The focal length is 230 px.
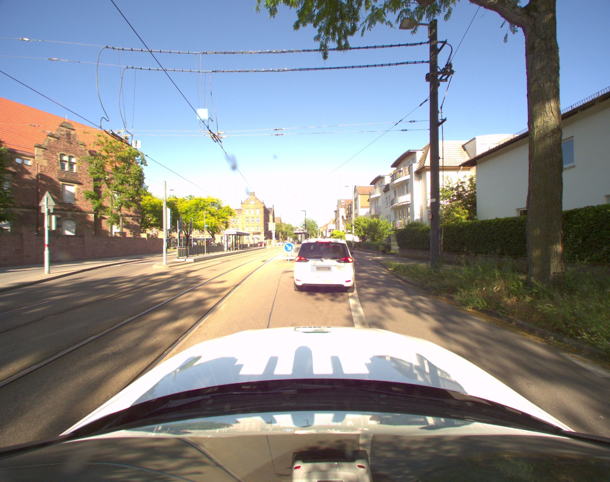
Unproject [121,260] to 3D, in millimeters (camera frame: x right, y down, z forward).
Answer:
(-17360, 1875, 21085)

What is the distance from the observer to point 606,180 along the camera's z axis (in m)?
9.76

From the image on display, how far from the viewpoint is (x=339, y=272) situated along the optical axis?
20.8ft

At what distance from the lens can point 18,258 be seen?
14879 mm

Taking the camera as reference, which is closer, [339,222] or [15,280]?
[15,280]

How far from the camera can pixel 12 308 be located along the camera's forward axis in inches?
230

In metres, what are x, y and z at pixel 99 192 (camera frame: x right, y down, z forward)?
(-31.15, -6.90, 33.92)

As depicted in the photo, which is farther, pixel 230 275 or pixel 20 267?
pixel 20 267

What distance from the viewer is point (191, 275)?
432 inches

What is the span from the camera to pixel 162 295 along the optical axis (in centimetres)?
677

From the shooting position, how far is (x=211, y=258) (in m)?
21.0

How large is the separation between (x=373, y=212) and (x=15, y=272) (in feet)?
125

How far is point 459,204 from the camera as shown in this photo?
17828mm

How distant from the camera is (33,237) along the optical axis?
15.7 m

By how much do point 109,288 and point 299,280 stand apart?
23.2 feet

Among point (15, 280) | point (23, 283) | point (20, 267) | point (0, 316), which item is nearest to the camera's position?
point (0, 316)

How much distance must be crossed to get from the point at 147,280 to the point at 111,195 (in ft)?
99.4

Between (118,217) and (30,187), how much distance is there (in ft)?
29.9

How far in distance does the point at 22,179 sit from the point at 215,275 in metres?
35.7

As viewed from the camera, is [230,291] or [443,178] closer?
[230,291]

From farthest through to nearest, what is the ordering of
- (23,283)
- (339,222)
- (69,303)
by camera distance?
1. (339,222)
2. (23,283)
3. (69,303)

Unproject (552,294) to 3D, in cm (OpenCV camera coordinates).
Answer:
(447, 98, 419)

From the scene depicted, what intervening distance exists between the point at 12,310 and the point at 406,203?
28.0 metres
